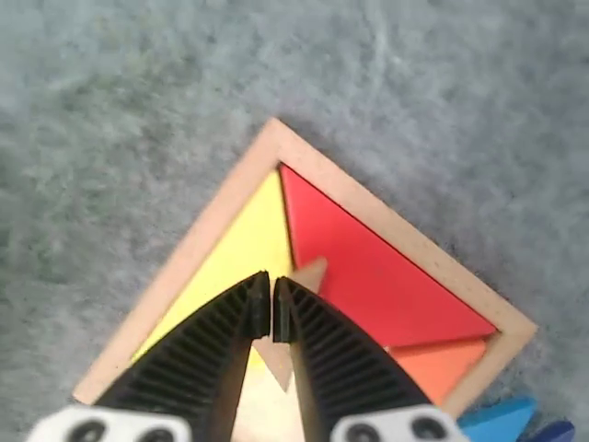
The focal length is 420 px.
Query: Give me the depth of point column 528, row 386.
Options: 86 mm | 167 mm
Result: 167 mm
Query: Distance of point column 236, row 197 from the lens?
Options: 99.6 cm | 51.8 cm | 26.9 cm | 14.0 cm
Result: 14.0 cm
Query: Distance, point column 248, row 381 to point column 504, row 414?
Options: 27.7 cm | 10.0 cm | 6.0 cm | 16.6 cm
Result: 10.0 cm
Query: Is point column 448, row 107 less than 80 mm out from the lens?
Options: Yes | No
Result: No
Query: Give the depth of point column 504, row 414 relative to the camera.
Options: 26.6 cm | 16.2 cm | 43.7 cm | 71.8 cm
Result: 16.2 cm
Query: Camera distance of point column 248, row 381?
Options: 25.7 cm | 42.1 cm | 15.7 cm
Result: 15.7 cm
